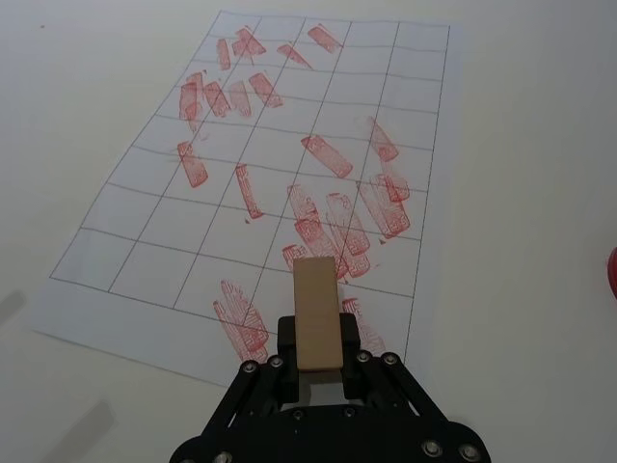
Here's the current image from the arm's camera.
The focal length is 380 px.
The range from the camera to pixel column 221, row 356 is 18.5 centimeters.
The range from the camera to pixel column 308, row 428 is 11.4 centimeters.
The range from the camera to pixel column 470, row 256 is 19.9 centimeters.
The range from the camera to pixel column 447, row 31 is 28.6 centimeters.
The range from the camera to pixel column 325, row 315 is 16.0 centimeters.
